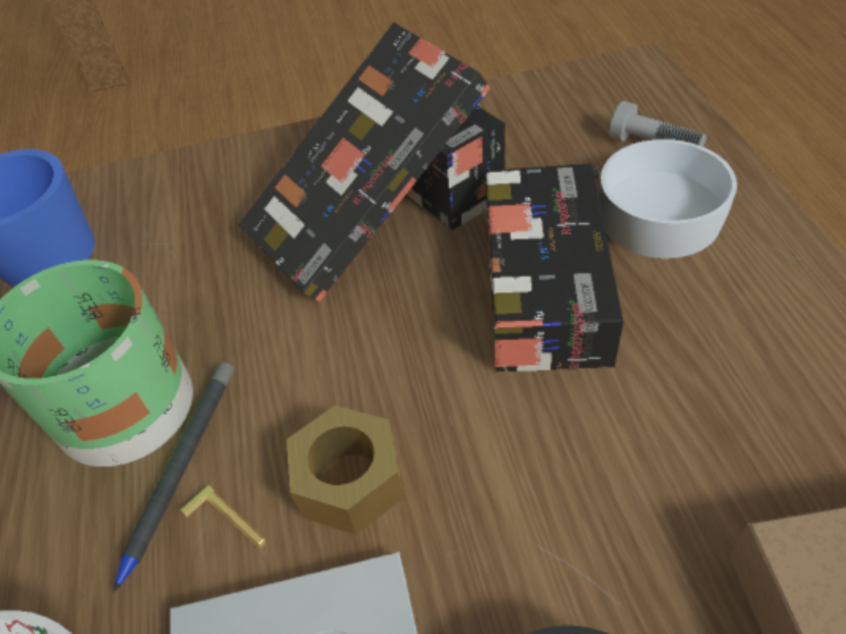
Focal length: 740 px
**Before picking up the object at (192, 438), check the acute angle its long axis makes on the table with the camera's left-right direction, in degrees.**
76

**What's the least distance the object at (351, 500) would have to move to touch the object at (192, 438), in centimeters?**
4

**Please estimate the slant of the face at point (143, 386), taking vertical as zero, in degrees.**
0

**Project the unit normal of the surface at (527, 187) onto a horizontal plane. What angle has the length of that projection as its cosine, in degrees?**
90

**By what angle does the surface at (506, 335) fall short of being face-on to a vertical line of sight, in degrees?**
90

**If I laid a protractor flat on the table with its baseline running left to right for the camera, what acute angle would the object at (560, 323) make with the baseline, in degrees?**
89

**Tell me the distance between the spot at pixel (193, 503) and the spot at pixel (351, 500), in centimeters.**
7

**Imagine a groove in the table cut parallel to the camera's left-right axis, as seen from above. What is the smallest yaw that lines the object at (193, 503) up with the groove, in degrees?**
42

